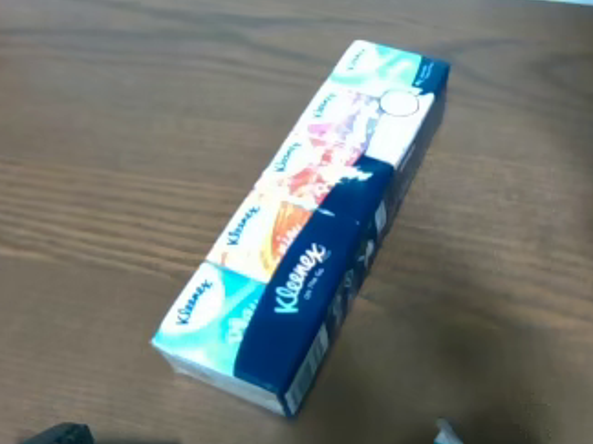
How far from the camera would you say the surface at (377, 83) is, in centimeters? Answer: Depth: 40.7 centimeters.
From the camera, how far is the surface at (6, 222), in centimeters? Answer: Roughly 43.5 centimeters.
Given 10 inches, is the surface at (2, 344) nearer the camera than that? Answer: no
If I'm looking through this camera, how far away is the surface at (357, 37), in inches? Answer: Depth: 20.7 inches.
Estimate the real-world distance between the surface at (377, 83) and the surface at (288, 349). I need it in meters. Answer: Around 0.202 meters.
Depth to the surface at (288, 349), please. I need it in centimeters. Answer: 29.8 centimeters from the camera.
